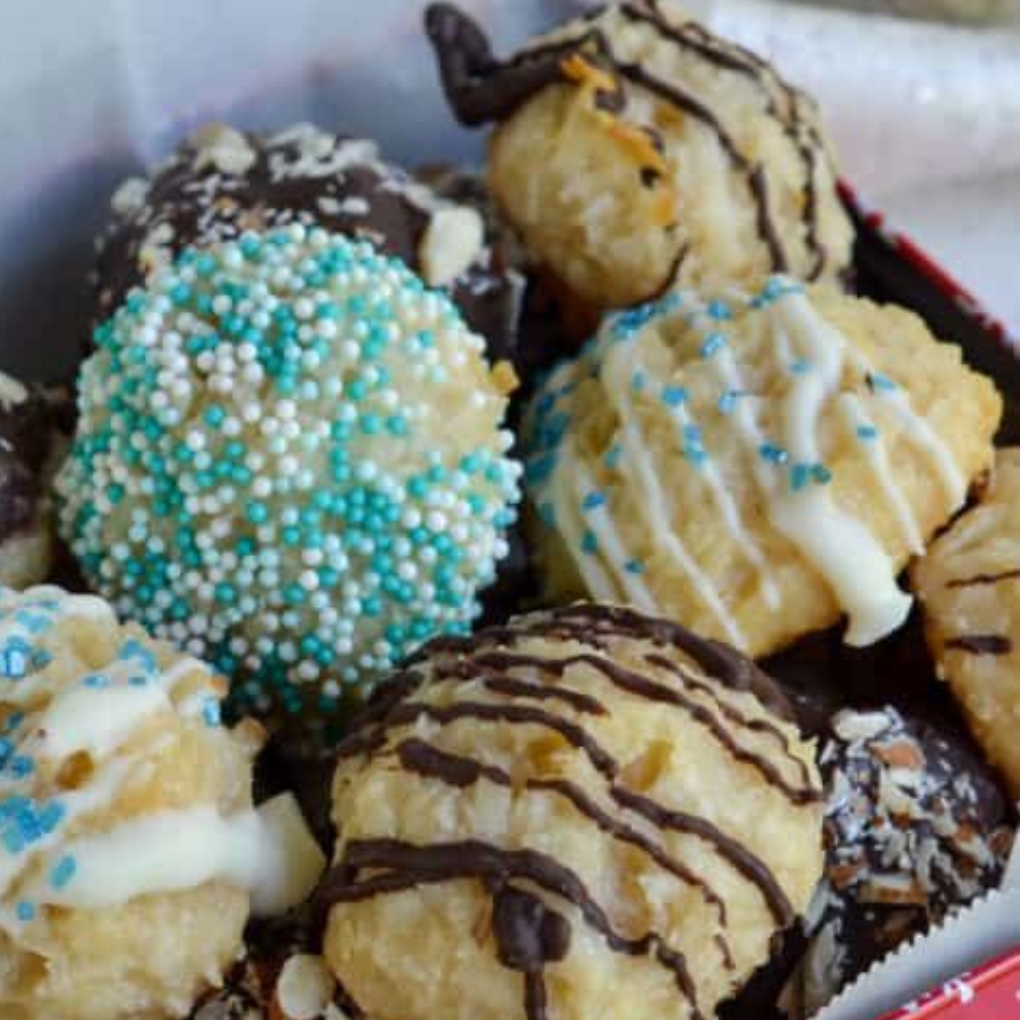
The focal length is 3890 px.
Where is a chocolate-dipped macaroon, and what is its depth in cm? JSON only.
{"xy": [569, 838], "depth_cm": 32.3}
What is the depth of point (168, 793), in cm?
33.2
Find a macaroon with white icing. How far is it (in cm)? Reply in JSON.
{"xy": [55, 821], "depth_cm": 32.7}
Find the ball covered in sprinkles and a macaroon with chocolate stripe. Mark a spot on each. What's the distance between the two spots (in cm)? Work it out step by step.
Ball covered in sprinkles: at (289, 465), depth ≈ 35.5 cm
Macaroon with chocolate stripe: at (647, 155), depth ≈ 38.2 cm
Offset across the image ≈ 4.7 cm
Depth offset = 38.2 − 35.5 = 2.7 cm
Distance = √(offset across the image² + depth offset²) = √(4.7² + 2.7²) = 5.4 cm
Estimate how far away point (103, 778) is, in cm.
33.0
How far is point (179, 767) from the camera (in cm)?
33.4
